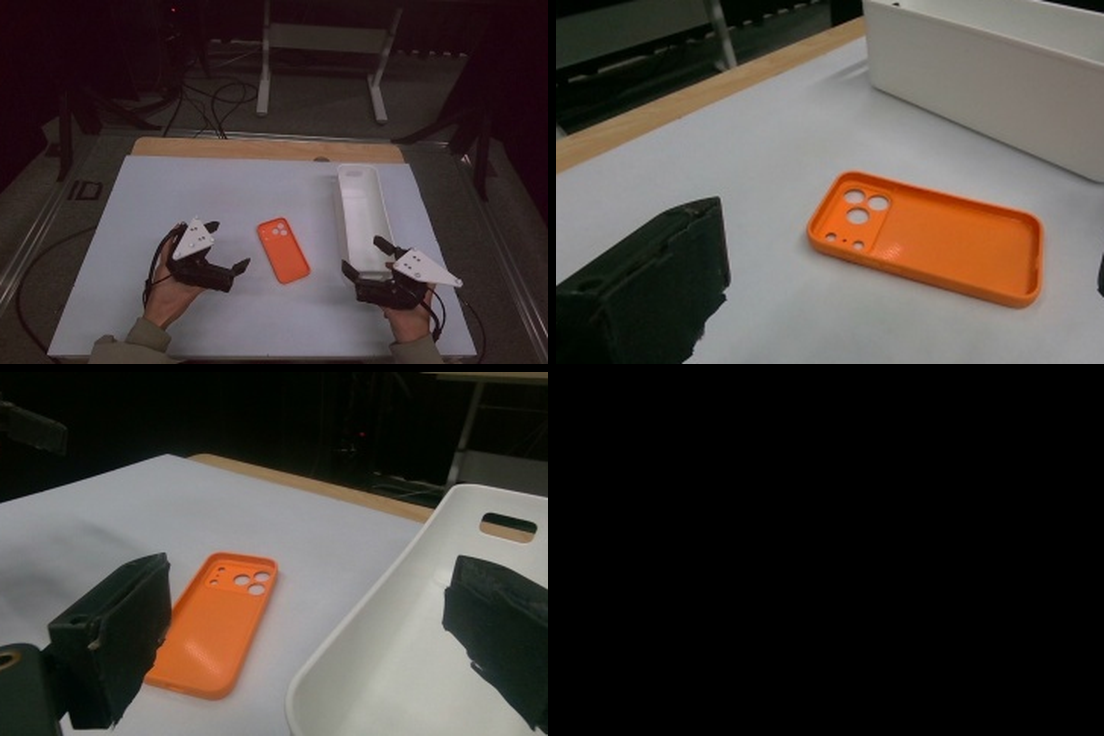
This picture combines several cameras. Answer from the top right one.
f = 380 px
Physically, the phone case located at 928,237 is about 15.6 centimeters in length.
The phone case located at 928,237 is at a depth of 26.5 centimeters.
